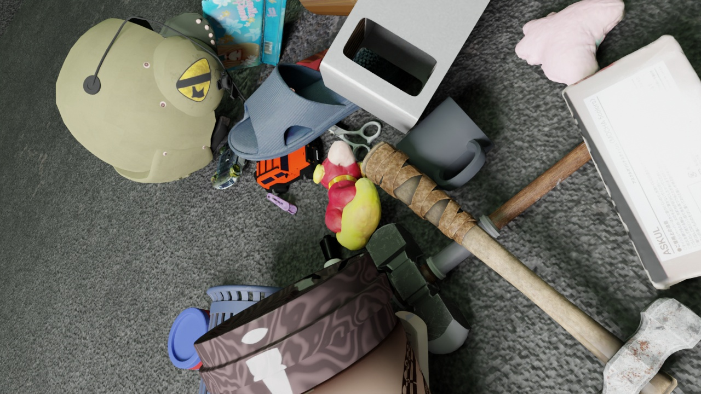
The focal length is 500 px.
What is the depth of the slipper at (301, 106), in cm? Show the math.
Opposite edges: (320, 72), (243, 158)
Actual size across the view ≈ 15.3 cm
Size in pixels = sqrt((320 - 243)^2 + (158 - 72)^2) = 115 px
Distance = focal length * actual size / size in pixels = 500 * 15.3 / 115 = 66.5 cm
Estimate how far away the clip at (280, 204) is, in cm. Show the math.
Opposite edges: (266, 196), (296, 212)
Actual size across the view ≈ 4.8 cm
Size in pixels = sqrt((296 - 266)^2 + (212 - 196)^2) = 34 px
Distance = focal length * actual size / size in pixels = 500 * 4.8 / 34 = 70.6 cm
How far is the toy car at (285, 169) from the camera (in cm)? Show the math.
Opposite edges: (255, 179), (323, 153)
Actual size across the view ≈ 10.2 cm
Size in pixels = sqrt((323 - 255)^2 + (179 - 153)^2) = 73 px
Distance = focal length * actual size / size in pixels = 500 * 10.2 / 73 = 69.9 cm
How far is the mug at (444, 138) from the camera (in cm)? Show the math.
Opposite edges: (421, 120), (473, 176)
Actual size across the view ≈ 8.0 cm
Size in pixels = sqrt((473 - 421)^2 + (176 - 120)^2) = 76 px
Distance = focal length * actual size / size in pixels = 500 * 8.0 / 76 = 52.6 cm
